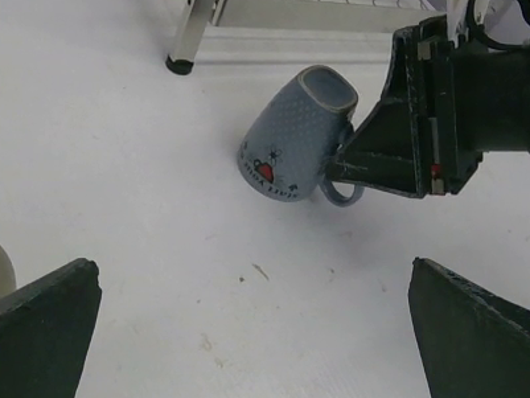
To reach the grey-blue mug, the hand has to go right.
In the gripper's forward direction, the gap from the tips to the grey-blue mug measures eighteen centimetres.
